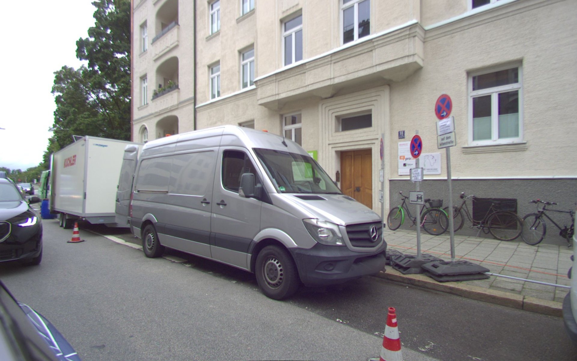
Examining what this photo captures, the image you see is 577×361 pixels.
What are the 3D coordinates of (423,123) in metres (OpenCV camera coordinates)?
(4.12, -1.60, 8.82)

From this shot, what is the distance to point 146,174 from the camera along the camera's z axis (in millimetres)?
6714

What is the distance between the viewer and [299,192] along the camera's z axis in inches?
160

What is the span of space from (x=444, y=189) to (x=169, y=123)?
62.6 ft

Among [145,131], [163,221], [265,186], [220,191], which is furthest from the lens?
[145,131]

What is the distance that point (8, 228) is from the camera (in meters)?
5.17

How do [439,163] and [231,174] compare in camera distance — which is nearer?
[231,174]

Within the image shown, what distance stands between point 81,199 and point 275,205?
7.53 m

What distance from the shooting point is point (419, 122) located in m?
8.92

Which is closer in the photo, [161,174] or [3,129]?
[161,174]

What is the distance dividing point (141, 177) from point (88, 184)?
10.4ft

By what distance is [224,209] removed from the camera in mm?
4629

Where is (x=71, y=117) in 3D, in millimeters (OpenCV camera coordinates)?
(-22378, -6318, 31550)

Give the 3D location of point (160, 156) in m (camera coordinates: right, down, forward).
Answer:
(-2.64, -0.47, 6.40)

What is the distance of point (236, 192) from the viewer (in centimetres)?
456

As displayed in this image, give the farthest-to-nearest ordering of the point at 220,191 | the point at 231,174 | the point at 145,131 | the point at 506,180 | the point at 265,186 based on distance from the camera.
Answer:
the point at 145,131
the point at 506,180
the point at 231,174
the point at 220,191
the point at 265,186

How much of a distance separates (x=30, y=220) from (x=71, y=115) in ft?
107

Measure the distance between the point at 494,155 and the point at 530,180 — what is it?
3.13ft

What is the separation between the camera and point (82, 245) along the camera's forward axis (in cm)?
764

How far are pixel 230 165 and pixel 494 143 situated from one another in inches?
268

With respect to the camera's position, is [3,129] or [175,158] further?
[3,129]

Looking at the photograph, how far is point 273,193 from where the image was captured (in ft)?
13.3

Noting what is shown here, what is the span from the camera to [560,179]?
676 centimetres
